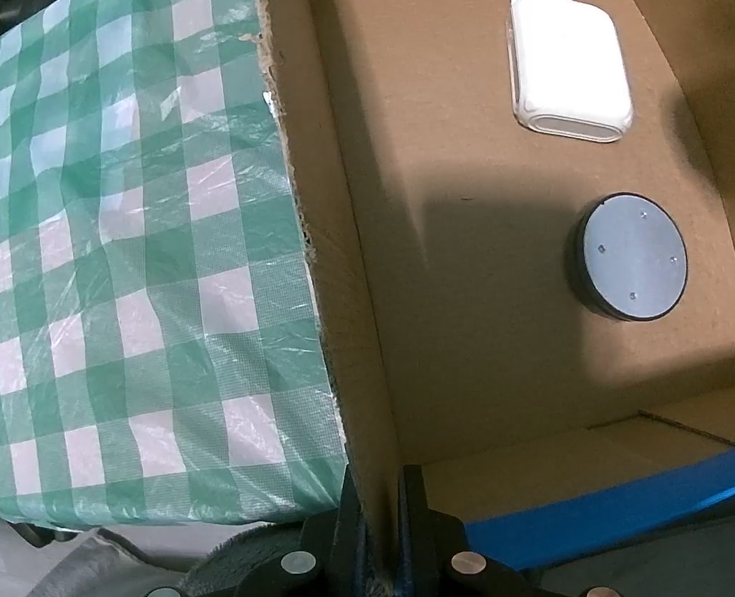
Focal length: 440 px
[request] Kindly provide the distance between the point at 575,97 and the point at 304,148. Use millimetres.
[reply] 146mm.
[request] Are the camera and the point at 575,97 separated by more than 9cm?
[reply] Yes.
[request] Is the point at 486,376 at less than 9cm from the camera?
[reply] No.
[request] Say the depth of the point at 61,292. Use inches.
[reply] 8.9in.
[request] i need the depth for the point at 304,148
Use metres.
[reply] 0.121m.
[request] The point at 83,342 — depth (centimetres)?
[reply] 22.2cm.
